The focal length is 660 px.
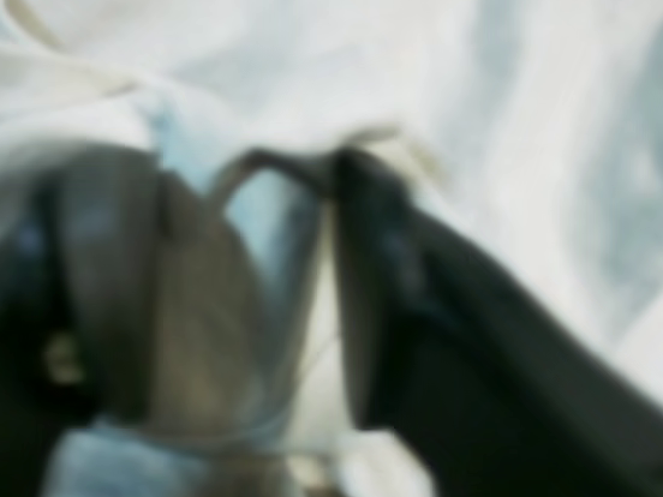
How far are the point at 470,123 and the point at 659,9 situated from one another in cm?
4.3

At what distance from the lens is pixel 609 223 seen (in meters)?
0.137

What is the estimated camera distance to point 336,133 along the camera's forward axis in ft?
0.400

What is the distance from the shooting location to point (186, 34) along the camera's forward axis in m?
0.117

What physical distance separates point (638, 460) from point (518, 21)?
0.093 metres

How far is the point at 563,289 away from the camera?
13.6 centimetres

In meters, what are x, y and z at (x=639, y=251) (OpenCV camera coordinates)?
(0.059, 0.001, 0.137)

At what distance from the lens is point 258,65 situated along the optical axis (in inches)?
4.70

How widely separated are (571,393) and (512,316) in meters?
0.013

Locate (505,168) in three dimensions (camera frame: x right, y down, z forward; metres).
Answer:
(0.032, -0.015, 0.131)

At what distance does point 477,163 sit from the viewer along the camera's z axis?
0.129 metres

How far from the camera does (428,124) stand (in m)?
0.127

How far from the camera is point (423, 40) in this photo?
4.94 inches

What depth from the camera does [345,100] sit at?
4.81 inches

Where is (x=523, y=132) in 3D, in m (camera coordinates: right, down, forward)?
(0.036, -0.022, 0.131)
